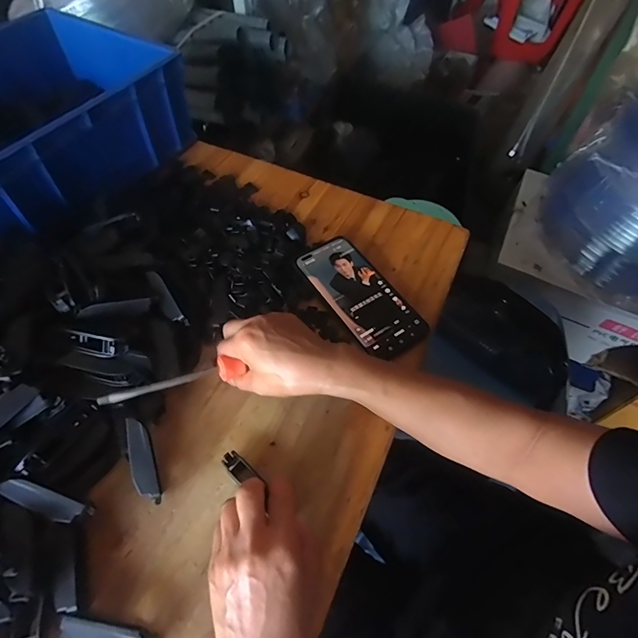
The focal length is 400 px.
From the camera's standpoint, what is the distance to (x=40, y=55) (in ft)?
1.877

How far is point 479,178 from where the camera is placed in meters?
1.146

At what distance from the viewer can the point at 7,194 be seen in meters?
0.420

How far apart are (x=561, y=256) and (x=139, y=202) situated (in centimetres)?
76.5

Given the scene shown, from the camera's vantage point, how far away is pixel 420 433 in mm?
356

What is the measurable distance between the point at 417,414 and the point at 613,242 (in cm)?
58.2

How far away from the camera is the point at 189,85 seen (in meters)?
0.736

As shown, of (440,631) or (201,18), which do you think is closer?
(440,631)

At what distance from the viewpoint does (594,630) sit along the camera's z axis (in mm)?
226

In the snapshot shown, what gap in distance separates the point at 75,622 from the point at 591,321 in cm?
93.0

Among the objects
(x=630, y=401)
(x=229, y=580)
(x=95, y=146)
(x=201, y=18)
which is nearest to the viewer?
(x=229, y=580)

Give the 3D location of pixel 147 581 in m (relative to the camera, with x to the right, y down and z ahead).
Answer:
(-0.132, 0.203, 0.308)

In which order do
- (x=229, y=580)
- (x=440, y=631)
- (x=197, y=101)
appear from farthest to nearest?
(x=197, y=101)
(x=440, y=631)
(x=229, y=580)

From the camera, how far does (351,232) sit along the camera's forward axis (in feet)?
1.732

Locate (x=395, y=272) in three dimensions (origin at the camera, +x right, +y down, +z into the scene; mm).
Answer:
(94, -58, 492)

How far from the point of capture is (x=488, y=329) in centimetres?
61.1

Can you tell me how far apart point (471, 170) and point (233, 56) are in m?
0.718

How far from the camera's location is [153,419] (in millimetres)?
373

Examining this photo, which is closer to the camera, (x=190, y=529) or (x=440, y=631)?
(x=190, y=529)

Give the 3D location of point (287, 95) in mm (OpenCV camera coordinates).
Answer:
(-88, -624, 1111)

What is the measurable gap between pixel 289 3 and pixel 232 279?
0.919 meters

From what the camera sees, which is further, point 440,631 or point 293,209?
point 293,209

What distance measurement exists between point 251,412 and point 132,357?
12.3cm
